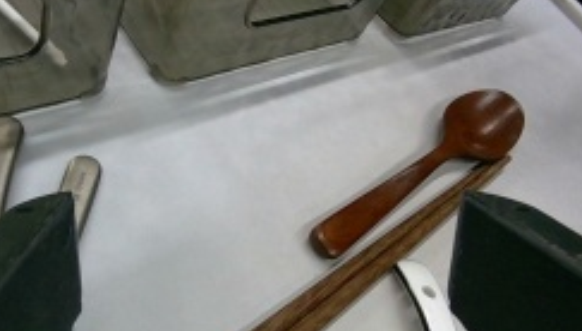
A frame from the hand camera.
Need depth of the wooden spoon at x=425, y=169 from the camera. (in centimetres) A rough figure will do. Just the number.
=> 27
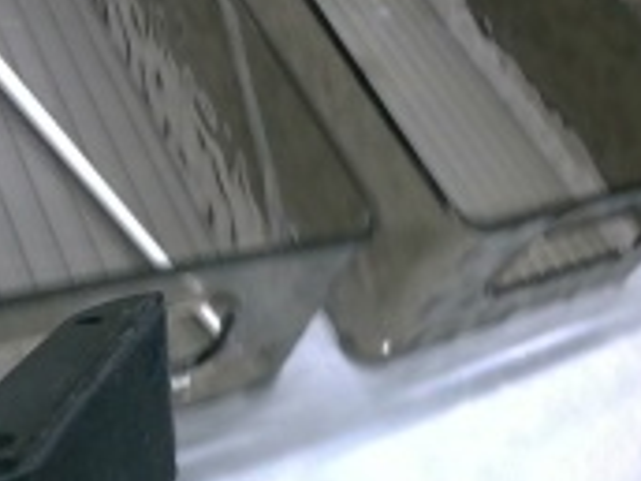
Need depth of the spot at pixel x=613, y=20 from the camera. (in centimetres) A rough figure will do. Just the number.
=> 34
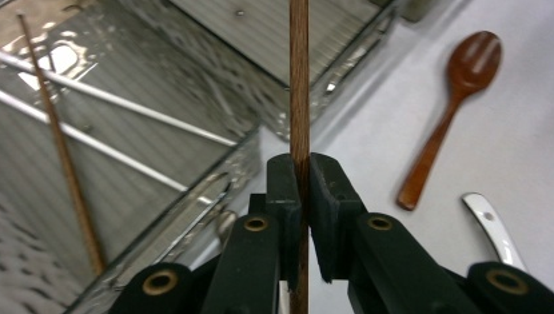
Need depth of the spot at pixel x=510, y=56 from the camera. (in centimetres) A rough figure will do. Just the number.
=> 27
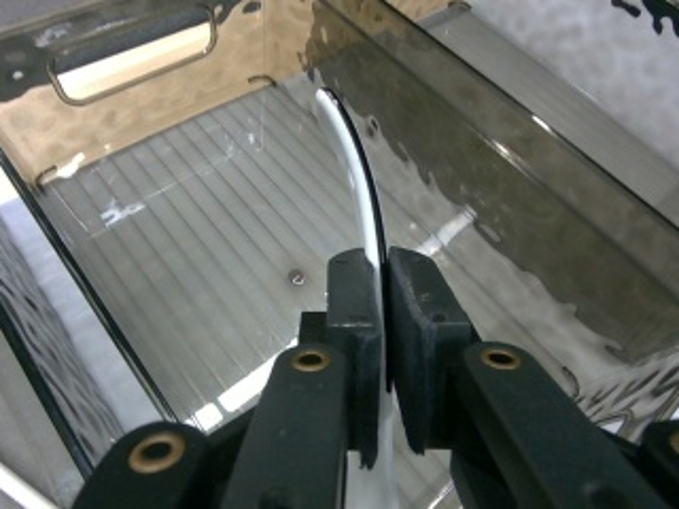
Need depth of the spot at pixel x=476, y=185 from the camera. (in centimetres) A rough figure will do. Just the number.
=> 22
